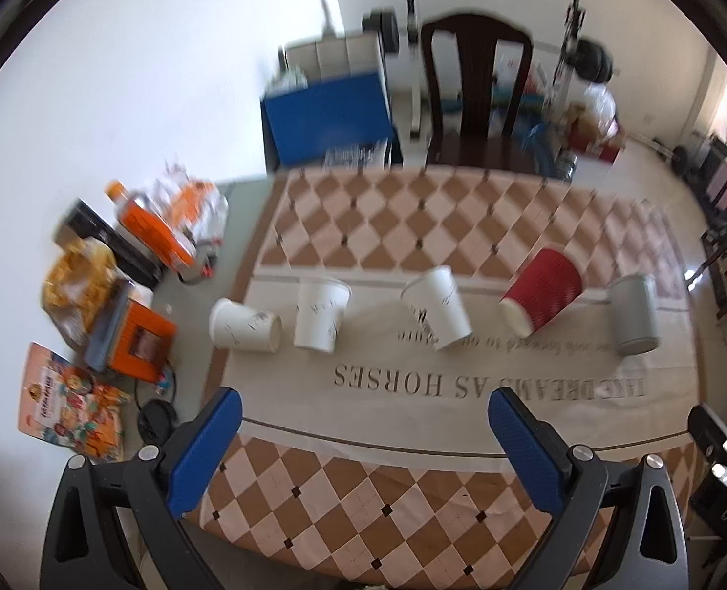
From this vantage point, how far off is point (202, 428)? It's roughly 8.3 centimetres from the lens.
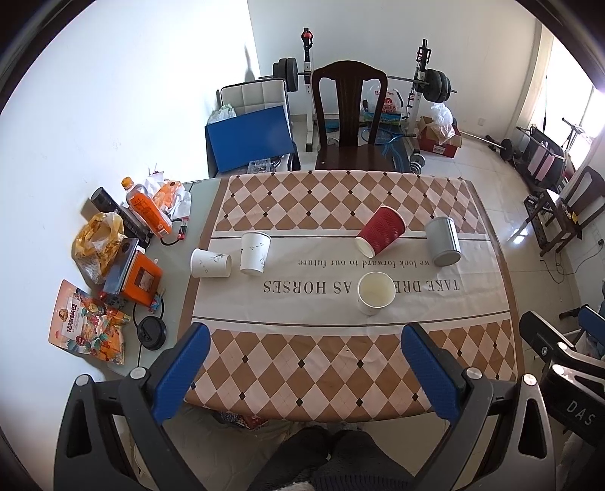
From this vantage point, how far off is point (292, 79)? It's roughly 149.6 centimetres from the lens.
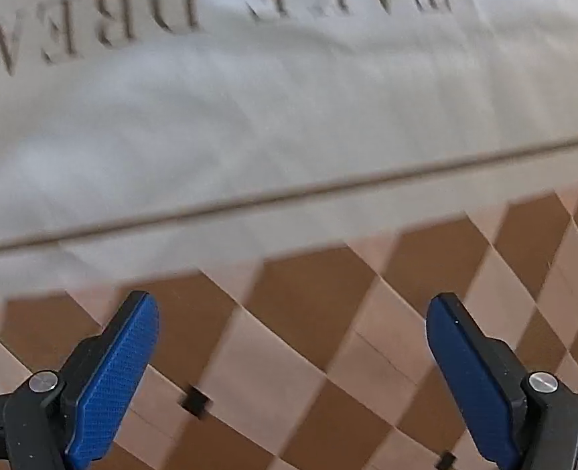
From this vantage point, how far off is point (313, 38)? It's roughly 15.6 centimetres from the lens.
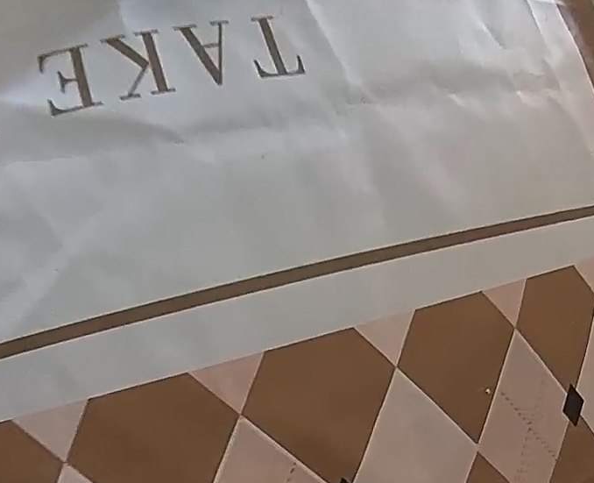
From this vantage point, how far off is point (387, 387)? It's roughly 19.4 centimetres from the lens.
